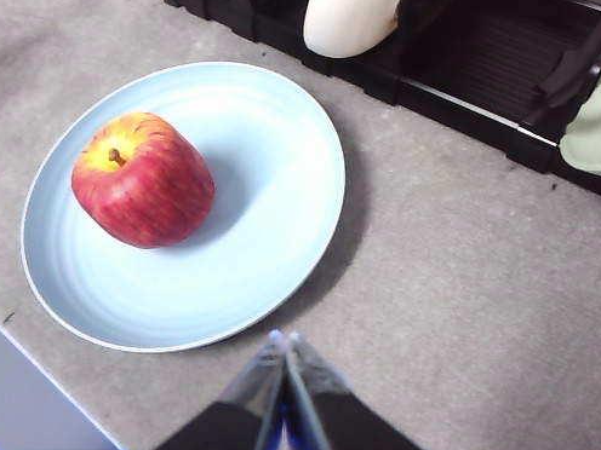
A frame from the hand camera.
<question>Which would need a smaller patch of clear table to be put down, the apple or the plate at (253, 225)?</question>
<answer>the apple</answer>
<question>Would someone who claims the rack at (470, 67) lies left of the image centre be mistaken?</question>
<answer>yes</answer>
